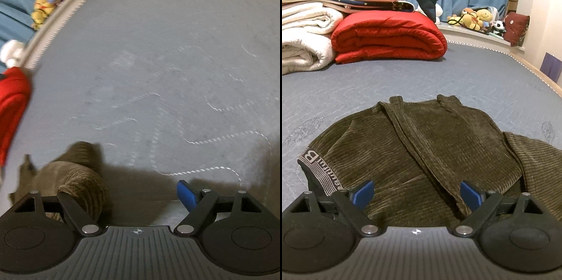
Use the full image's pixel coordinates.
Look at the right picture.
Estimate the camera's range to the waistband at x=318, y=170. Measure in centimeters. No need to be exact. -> approximately 24 centimeters
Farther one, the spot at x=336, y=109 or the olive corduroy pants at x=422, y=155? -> the spot at x=336, y=109
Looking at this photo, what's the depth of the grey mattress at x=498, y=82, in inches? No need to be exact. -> approximately 26 inches
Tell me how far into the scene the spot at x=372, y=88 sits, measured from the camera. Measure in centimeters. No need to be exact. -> approximately 50 centimeters
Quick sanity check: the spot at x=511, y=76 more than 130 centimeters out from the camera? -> no
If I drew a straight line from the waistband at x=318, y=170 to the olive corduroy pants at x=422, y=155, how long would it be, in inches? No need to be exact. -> approximately 7 inches
